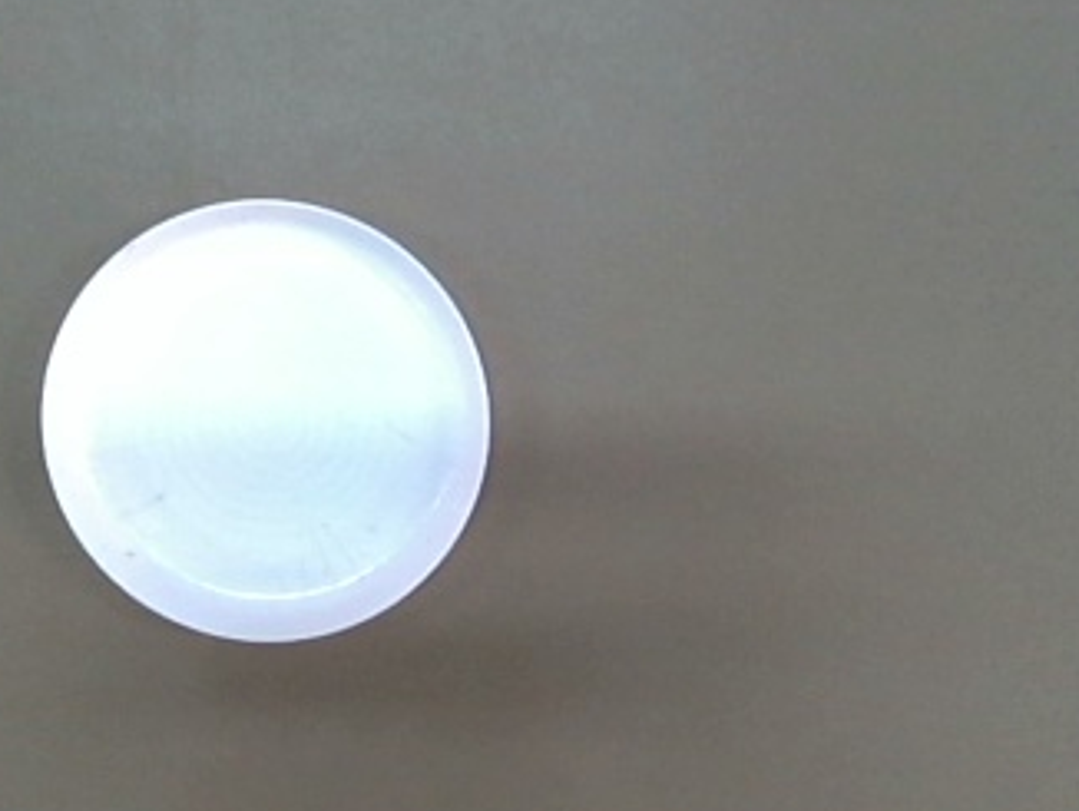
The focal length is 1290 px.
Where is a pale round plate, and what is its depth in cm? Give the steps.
Location: (266, 422)
Opposite edges: (41, 420), (488, 420)
Apparent size = 488 - 41 = 447 px
True size ≈ 18.5 cm
Depth = focal length * true size / apparent size = 1290 * 18.5 / 447 = 53.4 cm
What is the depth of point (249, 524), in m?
0.549
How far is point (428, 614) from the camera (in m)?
0.564
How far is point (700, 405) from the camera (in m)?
0.545
